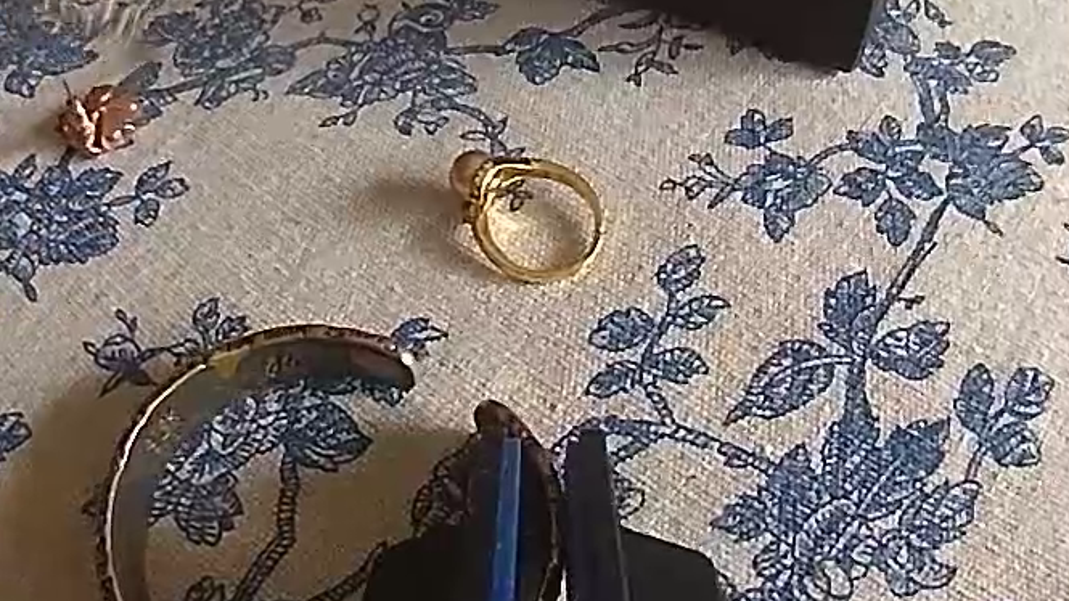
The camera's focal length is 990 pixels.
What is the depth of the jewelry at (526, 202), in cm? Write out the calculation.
Actual span ≈ 2.0 cm
Endpoints: (517, 279), (532, 160)
Span in pixels = sqrt((532 - 517)^2 + (279 - 160)^2) = 120 px
Distance from the camera = focal length * actual span / span in pixels = 990 * 2.0 / 120 = 16.5 cm
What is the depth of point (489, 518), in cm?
9.8
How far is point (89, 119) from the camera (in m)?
0.169
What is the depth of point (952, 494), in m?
0.129
